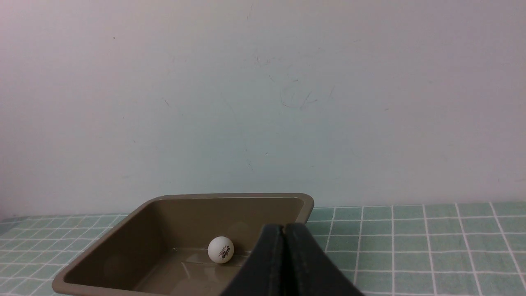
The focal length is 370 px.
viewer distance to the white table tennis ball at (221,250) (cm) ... 57
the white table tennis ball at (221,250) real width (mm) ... 40
